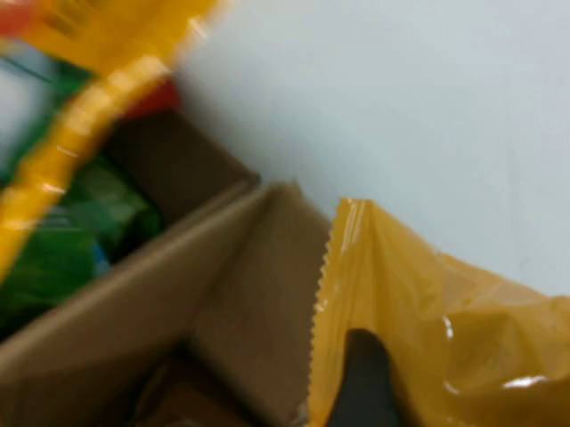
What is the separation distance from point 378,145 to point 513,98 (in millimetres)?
91

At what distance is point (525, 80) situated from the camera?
358 millimetres

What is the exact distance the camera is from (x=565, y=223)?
13.76 inches

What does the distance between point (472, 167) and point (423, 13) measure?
11.2cm

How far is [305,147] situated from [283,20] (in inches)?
3.69

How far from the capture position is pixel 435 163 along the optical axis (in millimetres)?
367

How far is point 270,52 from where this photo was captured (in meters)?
0.39

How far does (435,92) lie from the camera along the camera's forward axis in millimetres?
369

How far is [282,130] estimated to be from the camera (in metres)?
0.38

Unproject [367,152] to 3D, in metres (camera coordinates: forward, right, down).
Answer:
(0.373, 0.058, -0.050)

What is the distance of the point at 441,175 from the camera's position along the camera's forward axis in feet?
1.20

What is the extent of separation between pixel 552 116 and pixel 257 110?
19.5cm

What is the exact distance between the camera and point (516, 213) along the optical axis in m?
0.36

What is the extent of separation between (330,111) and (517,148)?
0.412 ft

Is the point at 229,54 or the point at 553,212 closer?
the point at 553,212

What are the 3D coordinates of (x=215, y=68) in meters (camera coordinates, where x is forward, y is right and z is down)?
(0.386, -0.048, -0.112)

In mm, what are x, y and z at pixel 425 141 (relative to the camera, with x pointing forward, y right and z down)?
(368, 97, -57)

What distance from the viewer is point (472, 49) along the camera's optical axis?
1.200 feet

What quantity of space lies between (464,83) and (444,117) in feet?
0.09
